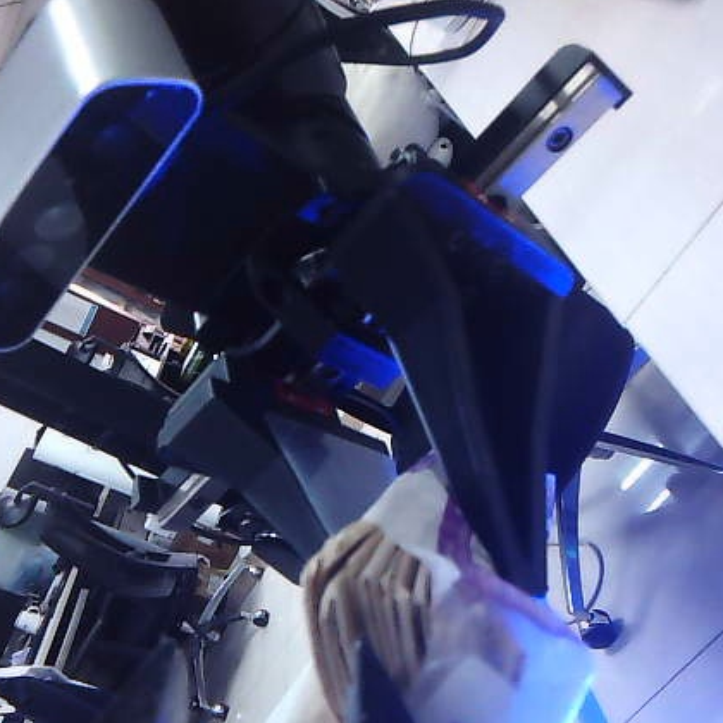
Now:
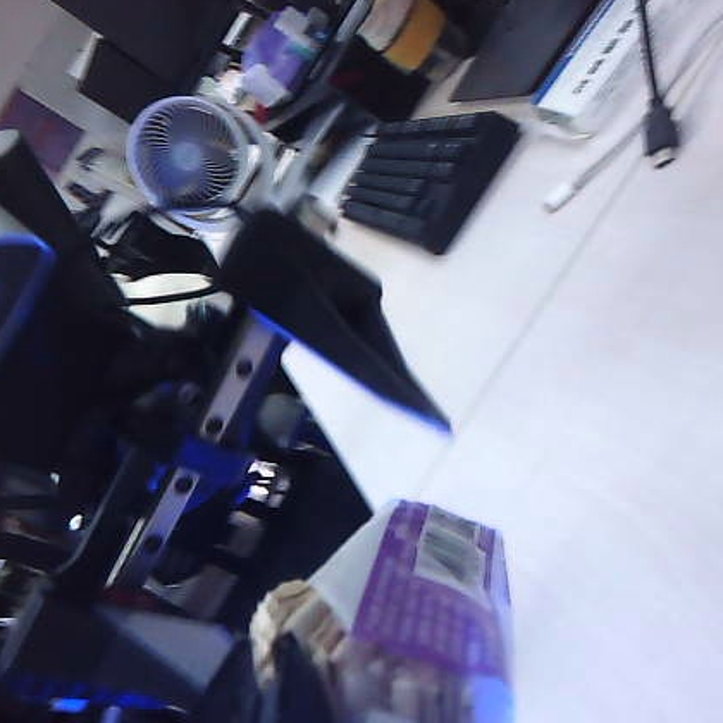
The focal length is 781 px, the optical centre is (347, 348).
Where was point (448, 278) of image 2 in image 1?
[705, 21]
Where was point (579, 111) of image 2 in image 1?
out of view
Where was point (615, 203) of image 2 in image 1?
out of view
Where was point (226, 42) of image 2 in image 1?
out of view
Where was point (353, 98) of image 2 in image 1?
out of view
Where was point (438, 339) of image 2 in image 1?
[690, 95]
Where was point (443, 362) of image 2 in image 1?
[698, 122]
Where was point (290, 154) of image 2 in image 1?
out of view
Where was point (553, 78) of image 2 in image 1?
out of view
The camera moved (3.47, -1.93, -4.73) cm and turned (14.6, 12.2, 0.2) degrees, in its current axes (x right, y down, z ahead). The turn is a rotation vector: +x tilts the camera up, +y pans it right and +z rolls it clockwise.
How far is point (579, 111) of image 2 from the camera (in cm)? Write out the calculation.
Match in image 1: out of view, so can't triangulate
Depth ≈ 57.1 cm
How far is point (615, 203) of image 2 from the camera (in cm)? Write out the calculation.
Match in image 1: out of view, so can't triangulate
Depth ≈ 50.5 cm
